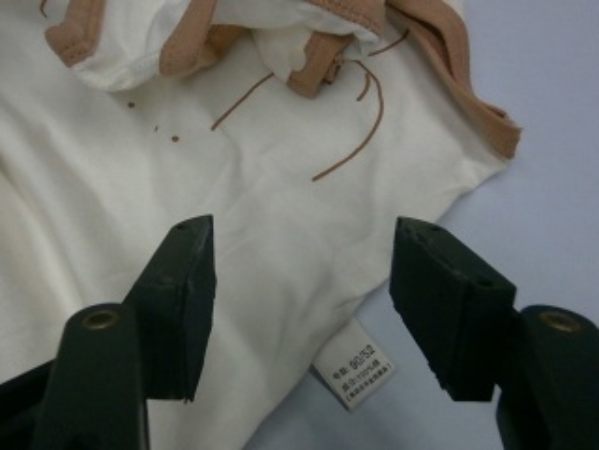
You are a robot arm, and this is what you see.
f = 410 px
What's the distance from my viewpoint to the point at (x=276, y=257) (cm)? 13.8 cm
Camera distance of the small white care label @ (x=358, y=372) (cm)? 12.7 cm
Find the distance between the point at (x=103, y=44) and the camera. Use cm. 14.1 cm
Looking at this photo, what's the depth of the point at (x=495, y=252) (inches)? 5.7 in
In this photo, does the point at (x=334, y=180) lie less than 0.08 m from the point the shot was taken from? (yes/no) no
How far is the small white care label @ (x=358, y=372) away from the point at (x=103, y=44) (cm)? 14.3 cm
